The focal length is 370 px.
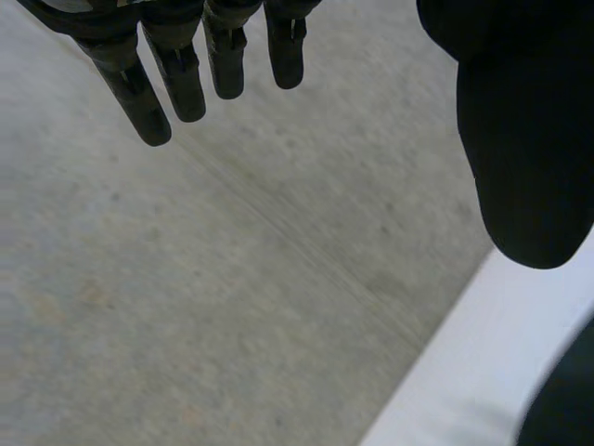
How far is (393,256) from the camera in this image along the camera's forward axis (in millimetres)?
556

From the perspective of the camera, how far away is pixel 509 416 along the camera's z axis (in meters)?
0.286

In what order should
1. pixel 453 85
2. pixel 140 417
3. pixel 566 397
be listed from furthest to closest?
pixel 453 85 > pixel 140 417 > pixel 566 397

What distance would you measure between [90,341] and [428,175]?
55.9 centimetres

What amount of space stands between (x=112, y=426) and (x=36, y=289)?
0.697ft

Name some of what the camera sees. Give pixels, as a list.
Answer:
- shorts (568, 409)

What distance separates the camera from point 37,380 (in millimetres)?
469

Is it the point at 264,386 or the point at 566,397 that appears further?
the point at 264,386

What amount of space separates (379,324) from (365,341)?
32 millimetres

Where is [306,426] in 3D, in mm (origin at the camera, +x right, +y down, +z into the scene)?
(12, 267, 484)

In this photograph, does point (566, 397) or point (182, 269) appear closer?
point (566, 397)

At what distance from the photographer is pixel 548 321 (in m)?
0.329

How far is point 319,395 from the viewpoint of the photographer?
495mm

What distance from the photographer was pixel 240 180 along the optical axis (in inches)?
22.24

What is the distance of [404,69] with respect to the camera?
0.647 metres

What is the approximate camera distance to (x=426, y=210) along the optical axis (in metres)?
0.581

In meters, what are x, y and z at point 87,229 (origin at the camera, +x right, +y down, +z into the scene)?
(-0.304, 0.006, 0.523)

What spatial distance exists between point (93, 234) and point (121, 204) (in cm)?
5.7
